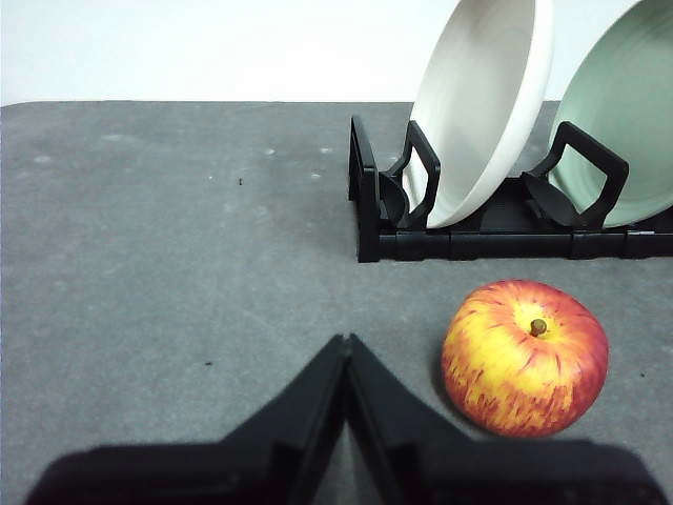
Query: how far ahead along the gripper direction is the plate located at x=477, y=104
Result: 11.8 inches
Query: Wrist camera view: which way, up or down, to aim the gripper at the plate located at x=477, y=104?
Result: Up
Query: what's the side-to-side gap from the fingers to the plate located at x=477, y=104
Result: 4.2 inches to the right
Query: How far do I need to slide sideways to line up with the apple located at x=524, y=351?
Result: 3.0 inches to the right
Query: How far must I push the gripper forward so the fingertips line up with the apple located at x=524, y=351?
Result: 2.9 inches
